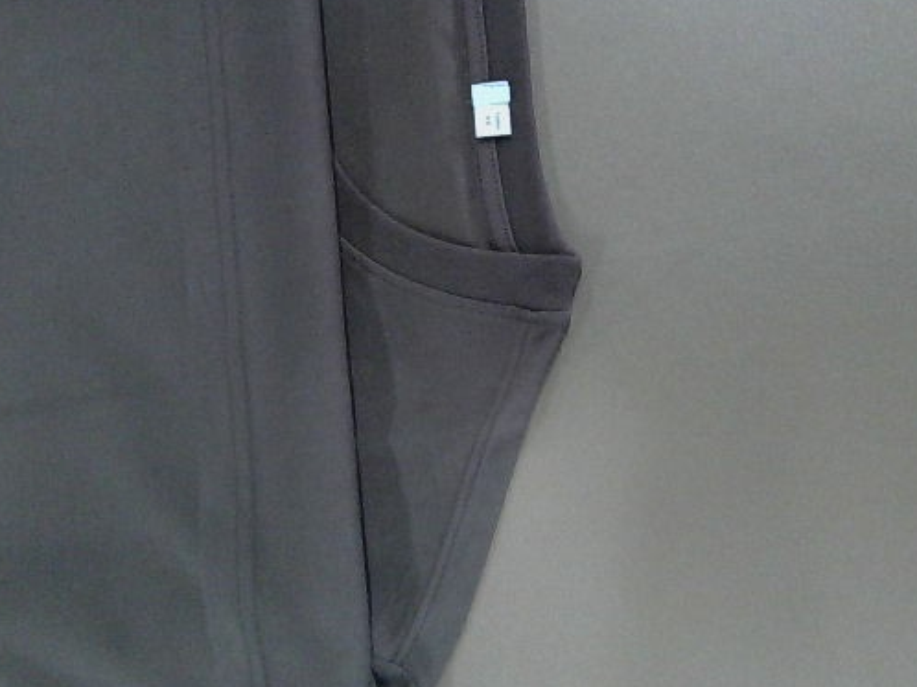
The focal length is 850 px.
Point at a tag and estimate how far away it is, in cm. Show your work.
Position in the image: (490, 96)
Endpoints: (490, 81), (492, 137)
Size in pixels = √((492 - 490)² + (137 - 81)²) = 56 px
Real size ≈ 1.9 cm
Depth = focal length × real size / size in pixels = 850 × 1.9 / 56 = 28.8 cm
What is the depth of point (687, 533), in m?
0.270
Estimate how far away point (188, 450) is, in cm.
31.0
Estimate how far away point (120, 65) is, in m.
0.326
